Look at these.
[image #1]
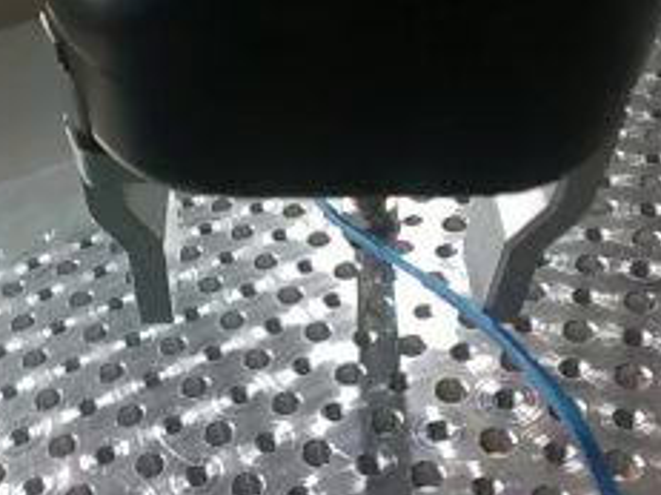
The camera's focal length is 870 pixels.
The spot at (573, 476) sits 8.0 inches from the camera.
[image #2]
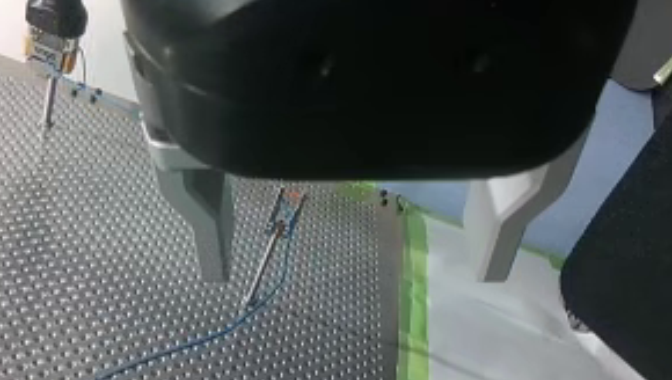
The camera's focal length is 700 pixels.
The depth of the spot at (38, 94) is 41.9 inches.
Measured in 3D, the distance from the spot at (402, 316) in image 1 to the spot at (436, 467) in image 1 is 2.1 inches.
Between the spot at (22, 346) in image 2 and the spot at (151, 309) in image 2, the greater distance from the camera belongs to the spot at (151, 309) in image 2.
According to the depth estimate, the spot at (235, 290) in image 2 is 33.6 inches from the camera.
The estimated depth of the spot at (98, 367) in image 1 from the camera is 10.0 inches.
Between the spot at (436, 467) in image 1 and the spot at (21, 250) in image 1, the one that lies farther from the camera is the spot at (21, 250) in image 1.
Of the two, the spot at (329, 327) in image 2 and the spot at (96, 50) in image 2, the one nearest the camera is the spot at (329, 327) in image 2.
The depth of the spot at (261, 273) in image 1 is 10.9 inches.
